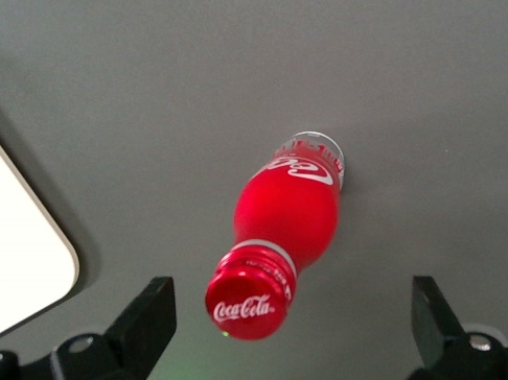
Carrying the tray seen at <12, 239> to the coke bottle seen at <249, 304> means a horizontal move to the right in the frame.
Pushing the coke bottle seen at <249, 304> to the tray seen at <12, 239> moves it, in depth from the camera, farther
